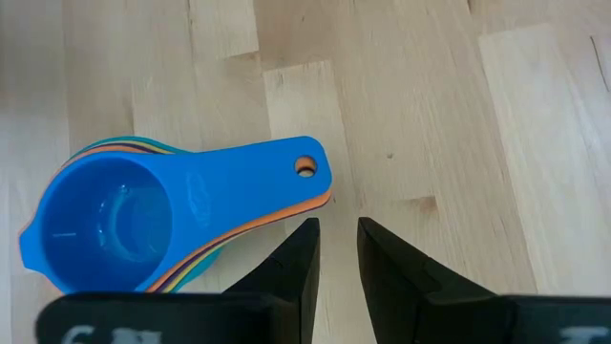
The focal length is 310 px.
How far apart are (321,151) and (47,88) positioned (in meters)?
0.205

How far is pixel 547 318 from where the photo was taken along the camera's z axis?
0.035 meters

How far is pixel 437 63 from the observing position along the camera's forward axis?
19.9 cm

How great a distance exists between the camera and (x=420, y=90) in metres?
0.198

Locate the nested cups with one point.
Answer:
(144,225)

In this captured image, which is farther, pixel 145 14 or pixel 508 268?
pixel 145 14

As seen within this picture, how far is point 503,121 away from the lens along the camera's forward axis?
191mm

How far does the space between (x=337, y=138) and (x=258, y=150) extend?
62 mm

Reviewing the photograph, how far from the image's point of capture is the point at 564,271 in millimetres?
178

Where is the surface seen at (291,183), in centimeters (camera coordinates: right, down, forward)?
(-0.8, 0.4, 15.8)

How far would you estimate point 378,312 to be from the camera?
82 mm

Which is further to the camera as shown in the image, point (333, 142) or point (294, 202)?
point (333, 142)

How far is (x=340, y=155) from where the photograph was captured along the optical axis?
197 mm

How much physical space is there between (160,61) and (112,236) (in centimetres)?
12.3

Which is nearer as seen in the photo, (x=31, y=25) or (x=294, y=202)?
(x=294, y=202)

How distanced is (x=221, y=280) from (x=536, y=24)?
25.9 cm

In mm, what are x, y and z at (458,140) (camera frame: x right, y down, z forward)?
(94, -22, 192)

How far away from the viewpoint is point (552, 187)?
0.184m
